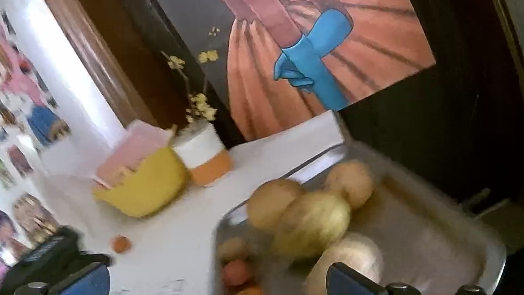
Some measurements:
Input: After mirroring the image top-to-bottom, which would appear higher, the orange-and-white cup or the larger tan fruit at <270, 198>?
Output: The larger tan fruit
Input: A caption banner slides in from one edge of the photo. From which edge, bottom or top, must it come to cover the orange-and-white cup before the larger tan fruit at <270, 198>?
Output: Top
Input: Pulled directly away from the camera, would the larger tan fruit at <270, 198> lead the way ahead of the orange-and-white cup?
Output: No
